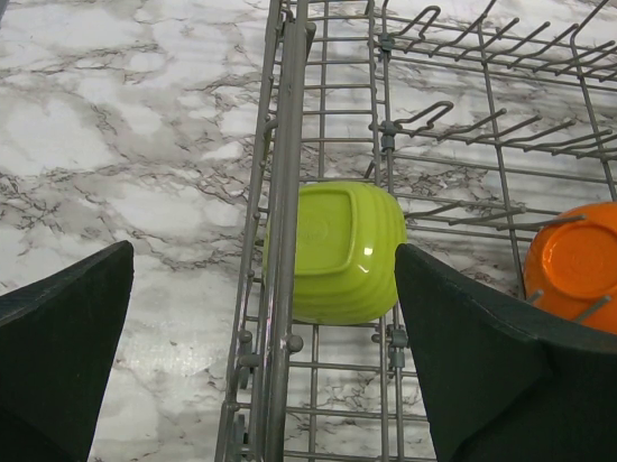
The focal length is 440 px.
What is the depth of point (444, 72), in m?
0.50
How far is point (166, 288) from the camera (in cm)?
35.6
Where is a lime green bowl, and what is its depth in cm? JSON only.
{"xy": [350, 221], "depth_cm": 27.4}
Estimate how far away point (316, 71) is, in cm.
48.0
